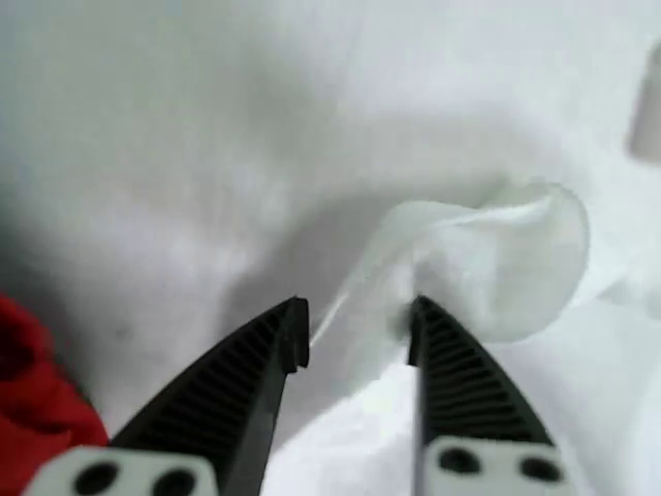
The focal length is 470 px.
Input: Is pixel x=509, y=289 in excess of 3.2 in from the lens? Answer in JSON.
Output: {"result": true}
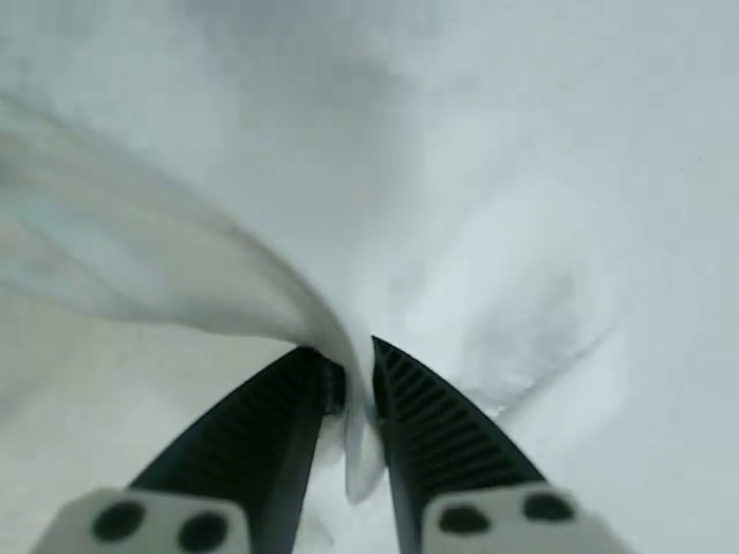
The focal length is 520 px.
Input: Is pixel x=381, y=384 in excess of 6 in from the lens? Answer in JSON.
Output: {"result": false}
